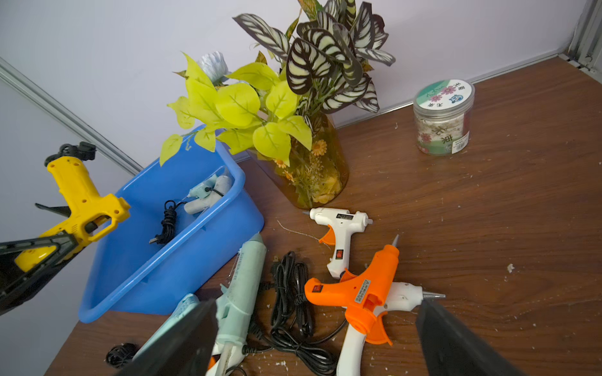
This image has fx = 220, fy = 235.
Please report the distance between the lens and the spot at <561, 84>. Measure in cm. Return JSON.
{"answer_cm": 35.7}
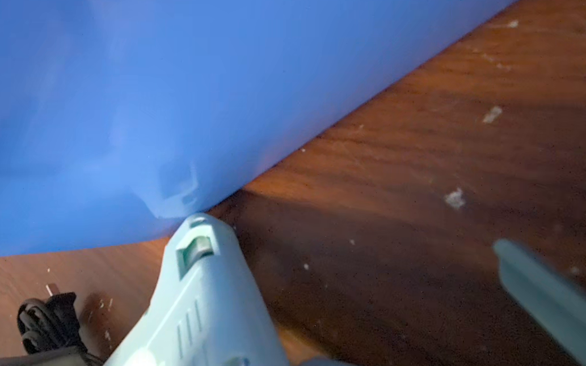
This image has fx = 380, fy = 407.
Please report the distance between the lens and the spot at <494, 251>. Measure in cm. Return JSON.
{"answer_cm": 11.6}
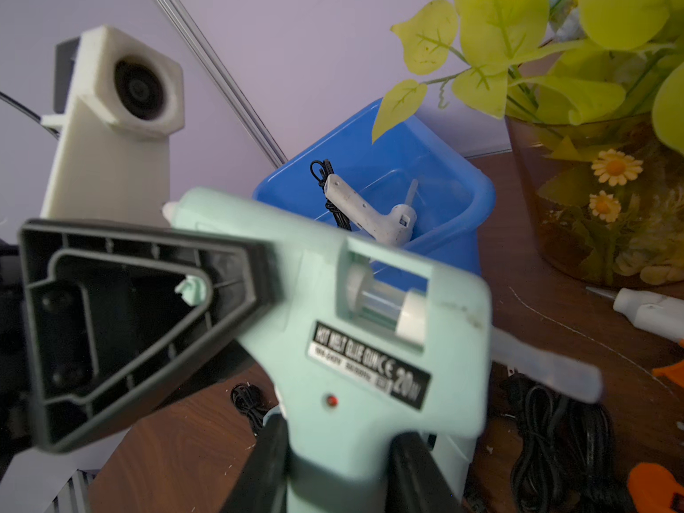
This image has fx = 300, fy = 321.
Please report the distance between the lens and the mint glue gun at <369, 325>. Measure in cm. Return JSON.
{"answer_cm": 7.6}
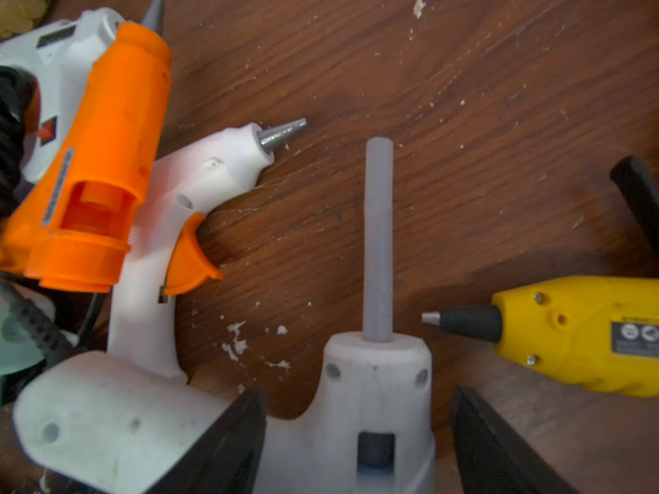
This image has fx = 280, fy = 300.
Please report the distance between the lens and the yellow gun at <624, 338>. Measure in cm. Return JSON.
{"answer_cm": 8.1}
